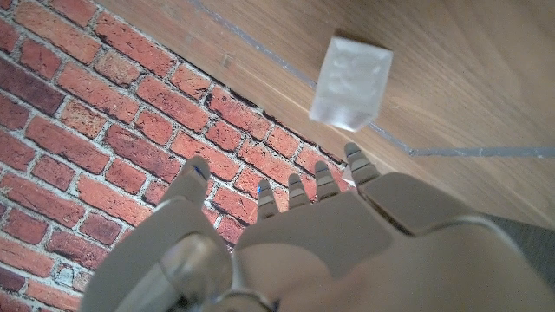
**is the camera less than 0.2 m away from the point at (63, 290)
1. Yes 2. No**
2

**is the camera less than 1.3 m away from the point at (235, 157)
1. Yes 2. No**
1

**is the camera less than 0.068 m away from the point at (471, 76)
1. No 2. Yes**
1

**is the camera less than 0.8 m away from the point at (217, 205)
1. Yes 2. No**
1

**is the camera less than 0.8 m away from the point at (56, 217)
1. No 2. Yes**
2

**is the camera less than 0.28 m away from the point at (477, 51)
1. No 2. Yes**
2

